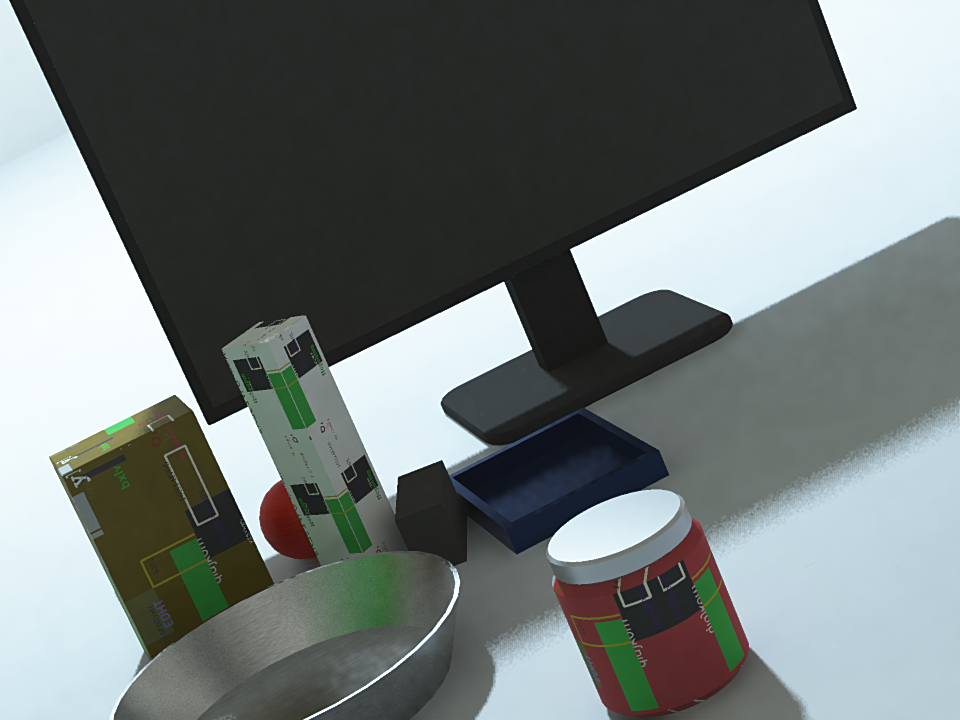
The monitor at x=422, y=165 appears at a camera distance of 6.0 feet.
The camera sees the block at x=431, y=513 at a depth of 5.3 feet.
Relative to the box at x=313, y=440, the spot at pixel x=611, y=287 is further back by 1.6 feet.
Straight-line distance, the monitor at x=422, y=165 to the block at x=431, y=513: 1.1 feet.
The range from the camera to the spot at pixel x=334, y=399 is 5.3 feet.
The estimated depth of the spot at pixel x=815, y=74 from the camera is 6.3 feet.
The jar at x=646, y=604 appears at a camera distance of 4.2 feet.
